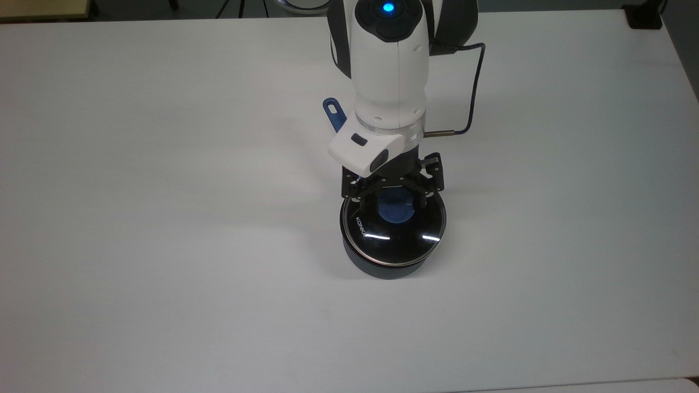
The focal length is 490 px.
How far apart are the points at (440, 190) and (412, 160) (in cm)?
10.2
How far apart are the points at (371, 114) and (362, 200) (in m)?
0.199
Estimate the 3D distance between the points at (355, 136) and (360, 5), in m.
0.152
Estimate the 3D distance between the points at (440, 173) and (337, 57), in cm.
22.6
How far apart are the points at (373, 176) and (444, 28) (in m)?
0.219
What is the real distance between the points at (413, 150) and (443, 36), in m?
0.142
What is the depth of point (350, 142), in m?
0.583
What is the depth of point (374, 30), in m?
0.477
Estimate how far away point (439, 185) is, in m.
0.706
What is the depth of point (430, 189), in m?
0.721
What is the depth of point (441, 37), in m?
0.575
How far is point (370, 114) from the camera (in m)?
0.560
